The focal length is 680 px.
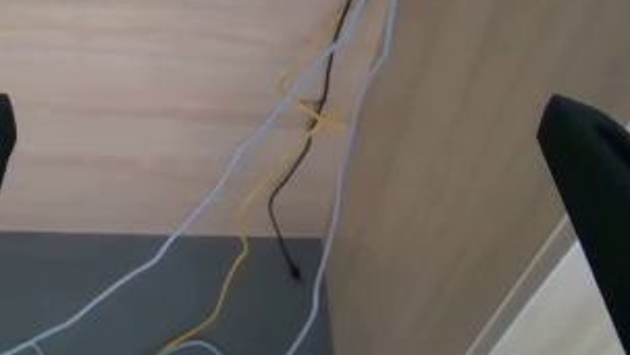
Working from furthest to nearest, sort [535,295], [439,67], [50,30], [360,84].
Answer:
[360,84]
[50,30]
[439,67]
[535,295]

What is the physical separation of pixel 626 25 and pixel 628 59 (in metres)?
0.02

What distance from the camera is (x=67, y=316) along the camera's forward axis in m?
1.07

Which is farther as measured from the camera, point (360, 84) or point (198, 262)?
point (198, 262)

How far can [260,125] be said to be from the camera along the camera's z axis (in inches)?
40.26

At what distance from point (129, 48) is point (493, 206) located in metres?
0.53

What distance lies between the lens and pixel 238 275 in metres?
1.17

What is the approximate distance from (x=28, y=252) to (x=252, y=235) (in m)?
0.39

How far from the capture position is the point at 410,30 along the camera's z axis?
2.600ft

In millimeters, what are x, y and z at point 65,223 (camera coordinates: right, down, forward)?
(-436, 82, 1148)

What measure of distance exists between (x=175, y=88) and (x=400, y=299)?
16.46 inches

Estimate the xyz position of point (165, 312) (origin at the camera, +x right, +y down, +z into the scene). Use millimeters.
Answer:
(-248, 222, 1106)

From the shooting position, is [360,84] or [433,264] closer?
[433,264]

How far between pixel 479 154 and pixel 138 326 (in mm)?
679

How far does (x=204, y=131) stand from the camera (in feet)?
3.35

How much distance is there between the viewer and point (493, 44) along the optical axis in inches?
23.63

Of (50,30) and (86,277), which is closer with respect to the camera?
(50,30)

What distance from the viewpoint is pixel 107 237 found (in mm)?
1161

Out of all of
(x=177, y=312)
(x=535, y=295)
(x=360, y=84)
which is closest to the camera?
(x=535, y=295)

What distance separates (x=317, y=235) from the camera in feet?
4.06

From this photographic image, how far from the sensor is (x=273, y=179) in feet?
3.65

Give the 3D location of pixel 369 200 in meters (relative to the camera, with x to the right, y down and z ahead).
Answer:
(0.069, 0.032, 0.954)

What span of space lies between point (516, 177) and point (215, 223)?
0.70 meters
